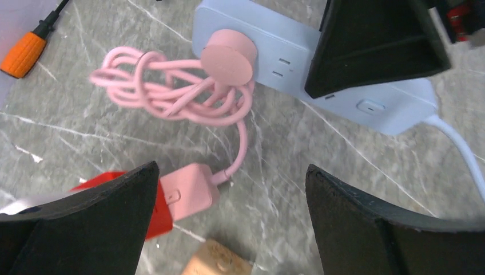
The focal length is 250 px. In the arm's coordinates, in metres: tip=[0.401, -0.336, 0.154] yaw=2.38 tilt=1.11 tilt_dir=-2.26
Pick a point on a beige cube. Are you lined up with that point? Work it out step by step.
Beige cube: pixel (214, 260)
Going straight down, the gripper lands at: (254, 180)
Gap right in the image ≈ -0.032 m
Gap up in the image ≈ -0.076 m
Image right, in the arm's axes = (cos(yaw), sin(yaw)) = (cos(2.38), sin(2.38)) = (-0.724, 0.690)
Image up, in the arm's axes = (-sin(yaw), cos(yaw)) = (-0.690, -0.724)
Move = gap right × image right + gap up × image up = -0.032 × (-0.724, 0.690) + (-0.076) × (-0.690, -0.724) = (0.076, 0.033) m
Goal = tip + move = (0.401, -0.336) + (0.076, 0.033) = (0.477, -0.303) m
Distance to move = √(0.076² + 0.033²) = 0.083 m
Lined up (within 0.02 m)? 0.083 ≥ 0.02, so no
